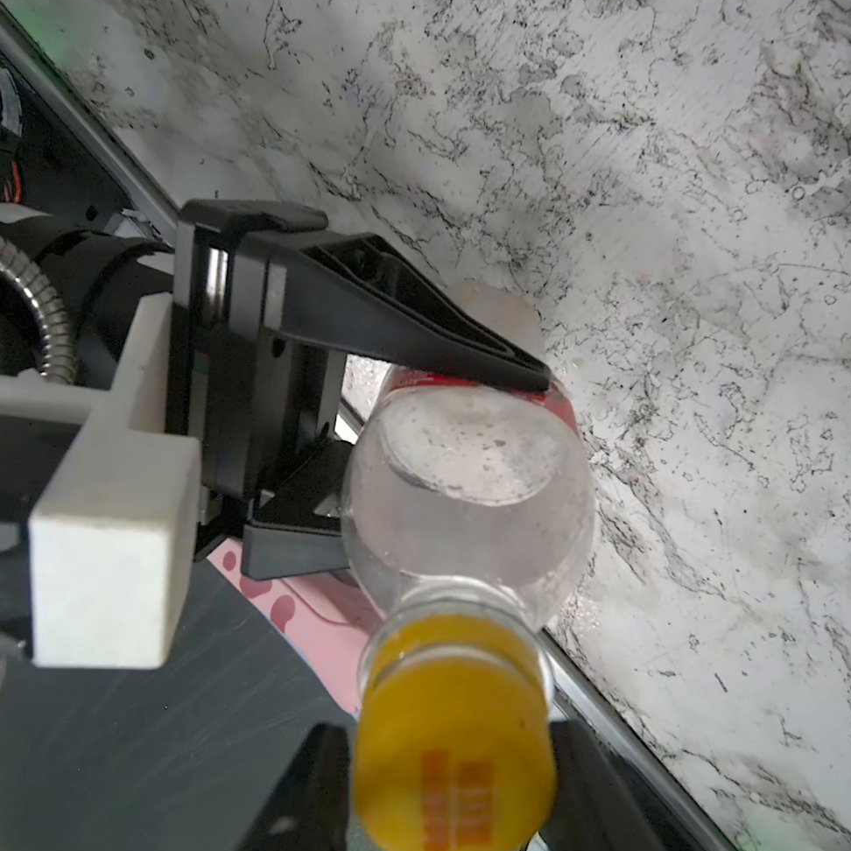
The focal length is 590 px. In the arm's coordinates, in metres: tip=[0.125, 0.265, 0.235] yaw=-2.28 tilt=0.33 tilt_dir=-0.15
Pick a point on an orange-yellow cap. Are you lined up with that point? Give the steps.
Orange-yellow cap: at (455, 774)
Going straight down, the gripper lands at: (458, 763)
Gap right in the picture ≈ 0.002 m
Gap up in the picture ≈ 0.013 m
Picture right, in the arm's axes = (cos(yaw), sin(yaw)) = (cos(-2.28), sin(-2.28)) = (-0.651, -0.759)
Picture up, in the arm's axes = (-sin(yaw), cos(yaw)) = (0.759, -0.651)
Move = gap right · picture right + gap up · picture up = 0.002 · (-0.651, -0.759) + 0.013 · (0.759, -0.651) = (0.009, -0.010) m
Target = tip + move = (0.125, 0.265) + (0.009, -0.010) = (0.134, 0.255) m
Distance to move = √(0.009² + (-0.010)²) = 0.013 m
Lined up (within 0.02 m)? 0.013 < 0.02, so yes
